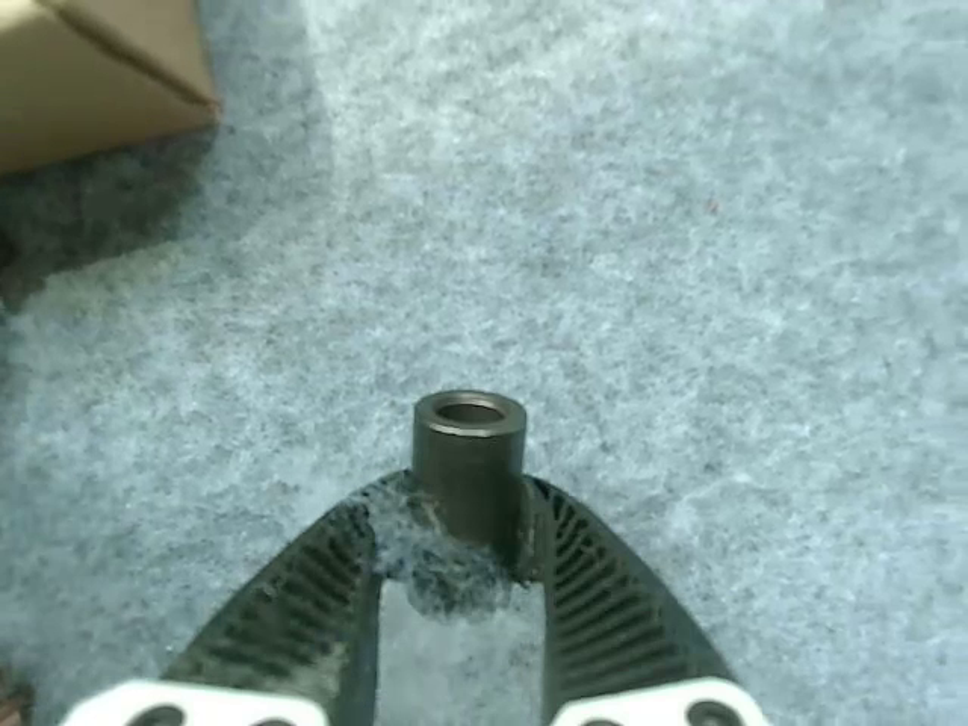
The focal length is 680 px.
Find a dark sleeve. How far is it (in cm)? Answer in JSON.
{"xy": [469, 439], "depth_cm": 10.2}
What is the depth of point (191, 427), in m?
0.150
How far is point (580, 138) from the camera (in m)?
0.140
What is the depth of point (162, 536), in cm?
15.3
